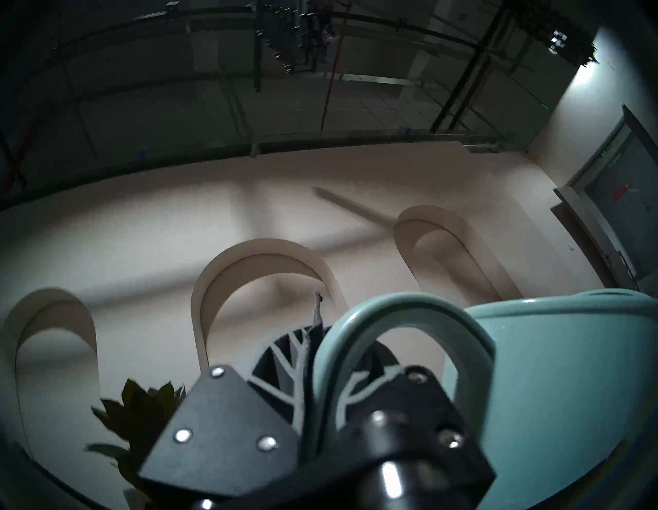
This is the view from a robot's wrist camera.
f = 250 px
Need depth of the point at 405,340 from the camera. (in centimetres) Its depth is about 132 cm.
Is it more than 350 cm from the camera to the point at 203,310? no
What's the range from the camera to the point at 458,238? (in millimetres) The camera is 2090 mm from the point at 458,238.
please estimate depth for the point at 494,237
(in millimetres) Approximately 1930 mm.
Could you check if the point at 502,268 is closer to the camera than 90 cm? no
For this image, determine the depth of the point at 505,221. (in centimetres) About 207 cm from the camera.
